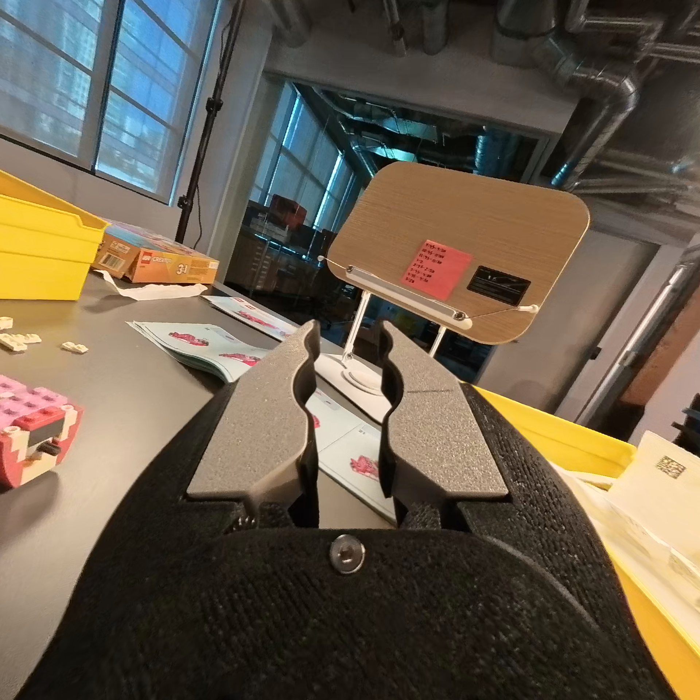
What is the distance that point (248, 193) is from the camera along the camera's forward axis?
3.507m

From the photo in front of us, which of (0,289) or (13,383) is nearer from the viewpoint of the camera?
(13,383)

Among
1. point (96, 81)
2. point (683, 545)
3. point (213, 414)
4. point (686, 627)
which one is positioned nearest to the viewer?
point (213, 414)

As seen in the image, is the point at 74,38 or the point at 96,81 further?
the point at 96,81

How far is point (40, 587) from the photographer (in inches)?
4.62

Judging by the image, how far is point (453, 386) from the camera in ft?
0.303

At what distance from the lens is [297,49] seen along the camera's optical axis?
9.550 ft

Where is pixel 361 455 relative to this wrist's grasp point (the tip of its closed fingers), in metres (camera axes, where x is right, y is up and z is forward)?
(0.012, -0.119, 0.142)

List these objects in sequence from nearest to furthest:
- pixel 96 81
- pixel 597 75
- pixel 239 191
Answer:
pixel 597 75
pixel 96 81
pixel 239 191

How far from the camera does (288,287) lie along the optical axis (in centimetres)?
470.1

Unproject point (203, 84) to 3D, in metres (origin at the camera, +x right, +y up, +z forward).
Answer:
(-1.476, 2.676, 2.955)

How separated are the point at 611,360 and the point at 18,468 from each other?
14.512ft

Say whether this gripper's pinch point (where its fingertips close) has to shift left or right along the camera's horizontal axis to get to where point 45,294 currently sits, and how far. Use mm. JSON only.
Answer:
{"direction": "left", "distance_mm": 334}

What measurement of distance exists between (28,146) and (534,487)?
11.578 feet

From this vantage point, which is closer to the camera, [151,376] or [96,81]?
[151,376]

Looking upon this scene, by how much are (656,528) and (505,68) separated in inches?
131.21

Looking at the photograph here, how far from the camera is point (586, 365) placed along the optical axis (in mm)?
3368

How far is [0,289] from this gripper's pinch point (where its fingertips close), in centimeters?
37.0

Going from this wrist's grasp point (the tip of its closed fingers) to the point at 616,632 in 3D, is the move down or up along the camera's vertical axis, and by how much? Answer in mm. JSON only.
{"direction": "down", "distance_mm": 56}

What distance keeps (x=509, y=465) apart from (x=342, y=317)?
4789 mm

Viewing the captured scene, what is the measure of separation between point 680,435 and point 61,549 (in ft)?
10.344

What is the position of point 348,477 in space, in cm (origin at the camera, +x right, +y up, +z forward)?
(-0.1, -11.1, 25.4)

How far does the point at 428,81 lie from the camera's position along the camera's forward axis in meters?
2.535

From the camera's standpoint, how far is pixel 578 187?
2.920 m

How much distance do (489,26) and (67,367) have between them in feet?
11.817

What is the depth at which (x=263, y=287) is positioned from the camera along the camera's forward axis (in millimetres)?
4169

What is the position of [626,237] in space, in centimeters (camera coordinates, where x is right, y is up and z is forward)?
(303.9, 123.9, 322.4)
